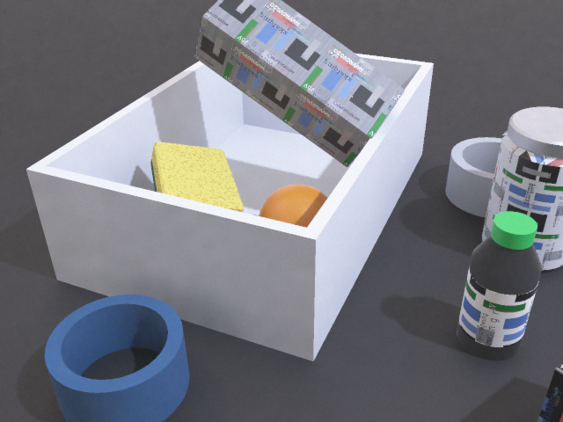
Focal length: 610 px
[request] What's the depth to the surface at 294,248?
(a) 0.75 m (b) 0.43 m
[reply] (b)
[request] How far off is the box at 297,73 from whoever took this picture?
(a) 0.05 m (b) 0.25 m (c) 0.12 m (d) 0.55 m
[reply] (d)
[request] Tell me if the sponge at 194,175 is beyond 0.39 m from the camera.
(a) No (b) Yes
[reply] (b)
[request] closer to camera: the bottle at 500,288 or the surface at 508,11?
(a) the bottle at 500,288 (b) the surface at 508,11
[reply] (a)
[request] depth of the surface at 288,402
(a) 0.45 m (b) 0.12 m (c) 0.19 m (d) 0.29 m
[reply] (a)
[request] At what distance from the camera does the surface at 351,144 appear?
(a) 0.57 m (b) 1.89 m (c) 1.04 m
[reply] (a)
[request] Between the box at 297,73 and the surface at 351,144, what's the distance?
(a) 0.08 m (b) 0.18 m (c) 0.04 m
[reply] (a)
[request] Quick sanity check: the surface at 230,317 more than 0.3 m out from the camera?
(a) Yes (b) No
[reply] (a)
